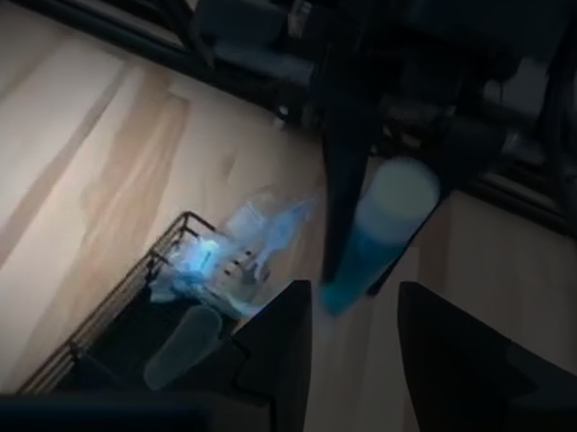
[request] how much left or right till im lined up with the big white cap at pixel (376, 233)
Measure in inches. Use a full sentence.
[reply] The lateral move that lines the hand up with the big white cap at pixel (376, 233) is 0.5 in right.
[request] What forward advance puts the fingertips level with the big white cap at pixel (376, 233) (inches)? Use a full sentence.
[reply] In the pointing direction, the distance still to close between the jaws and the big white cap at pixel (376, 233) is 2.3 in.
